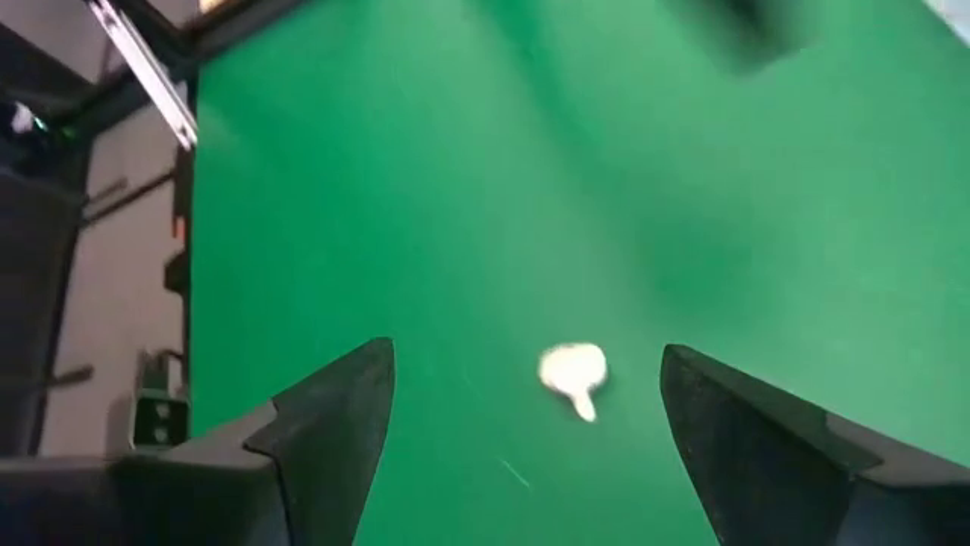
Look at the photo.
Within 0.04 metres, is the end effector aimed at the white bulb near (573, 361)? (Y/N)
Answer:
N
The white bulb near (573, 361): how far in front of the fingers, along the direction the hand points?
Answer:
13.4 centimetres
